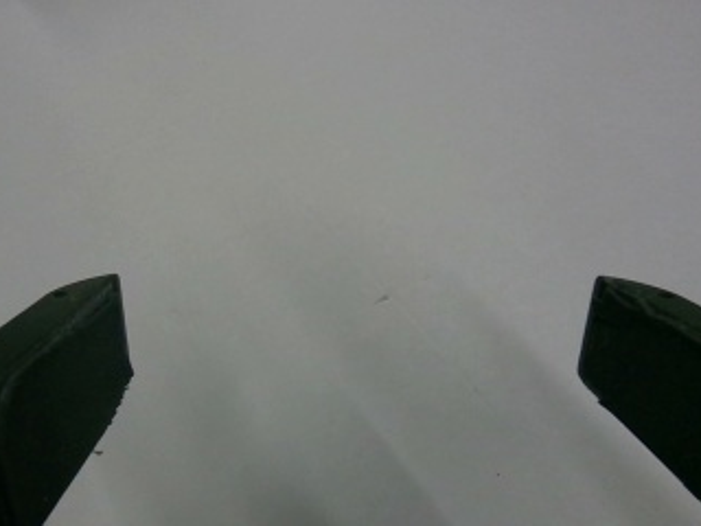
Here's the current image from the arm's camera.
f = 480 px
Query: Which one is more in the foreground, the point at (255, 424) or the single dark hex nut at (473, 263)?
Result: There isn't a single dark hex nut in this view.
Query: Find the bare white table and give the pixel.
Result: (353, 165)
